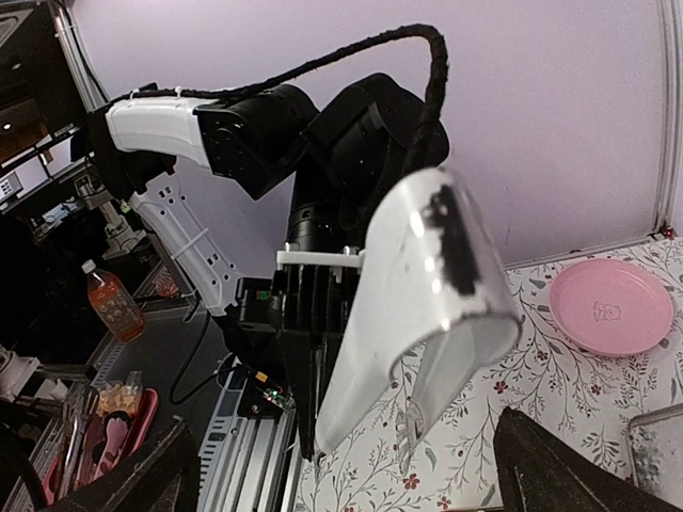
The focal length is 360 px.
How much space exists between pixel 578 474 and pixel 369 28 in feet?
1.80

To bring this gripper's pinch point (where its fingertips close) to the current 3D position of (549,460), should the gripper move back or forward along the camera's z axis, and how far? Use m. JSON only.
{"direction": "back", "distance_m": 0.030}

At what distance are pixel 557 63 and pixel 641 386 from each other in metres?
0.48

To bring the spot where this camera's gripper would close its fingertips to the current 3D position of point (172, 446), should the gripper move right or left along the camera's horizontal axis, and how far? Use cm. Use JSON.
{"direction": "left", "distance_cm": 4.4}

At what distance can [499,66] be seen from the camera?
46.4 cm

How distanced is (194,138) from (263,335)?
0.30 meters

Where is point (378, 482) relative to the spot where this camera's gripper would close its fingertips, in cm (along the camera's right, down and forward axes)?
(3.9, 20.6, 26.1)

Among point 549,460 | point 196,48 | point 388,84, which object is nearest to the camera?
point 549,460

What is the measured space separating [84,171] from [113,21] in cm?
38.3

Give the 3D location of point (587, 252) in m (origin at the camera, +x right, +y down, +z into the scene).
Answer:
(0.455, -0.003, 0.571)

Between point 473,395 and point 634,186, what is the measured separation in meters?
0.51

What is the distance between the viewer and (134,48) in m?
0.49

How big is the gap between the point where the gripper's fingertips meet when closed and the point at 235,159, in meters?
0.21

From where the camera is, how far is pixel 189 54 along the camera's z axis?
49.7 centimetres

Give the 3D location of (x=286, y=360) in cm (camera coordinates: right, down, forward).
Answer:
(-3.0, 5.8, 19.1)

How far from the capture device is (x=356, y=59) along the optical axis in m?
0.48

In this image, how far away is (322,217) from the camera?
236mm

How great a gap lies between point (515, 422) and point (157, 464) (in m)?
0.09

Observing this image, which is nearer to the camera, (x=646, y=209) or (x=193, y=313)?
(x=646, y=209)

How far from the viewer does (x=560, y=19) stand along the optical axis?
1.320 feet

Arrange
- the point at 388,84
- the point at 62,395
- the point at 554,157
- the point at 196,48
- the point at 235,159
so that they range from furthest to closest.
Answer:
the point at 62,395 → the point at 554,157 → the point at 196,48 → the point at 235,159 → the point at 388,84

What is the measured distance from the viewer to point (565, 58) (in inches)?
17.16

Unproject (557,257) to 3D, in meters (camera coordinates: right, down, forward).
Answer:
(0.383, 0.007, 0.571)

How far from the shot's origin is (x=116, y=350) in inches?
28.24

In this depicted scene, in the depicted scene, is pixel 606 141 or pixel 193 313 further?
pixel 193 313

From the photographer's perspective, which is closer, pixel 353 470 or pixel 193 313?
pixel 353 470

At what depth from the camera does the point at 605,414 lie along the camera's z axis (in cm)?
31.9
